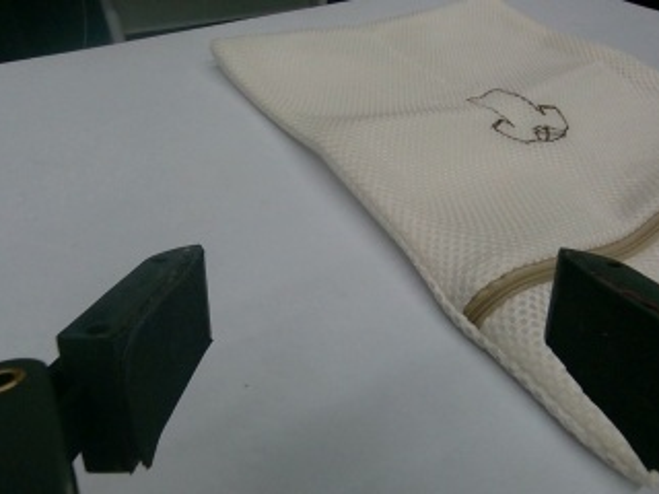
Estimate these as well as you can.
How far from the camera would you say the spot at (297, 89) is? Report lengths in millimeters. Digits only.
320

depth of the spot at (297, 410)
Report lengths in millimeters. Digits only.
158

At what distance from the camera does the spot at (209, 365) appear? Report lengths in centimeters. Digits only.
16.9

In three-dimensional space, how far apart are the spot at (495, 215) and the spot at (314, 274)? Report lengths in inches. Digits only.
3.9

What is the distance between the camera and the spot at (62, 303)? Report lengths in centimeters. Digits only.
18.7

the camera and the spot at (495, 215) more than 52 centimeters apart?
nope

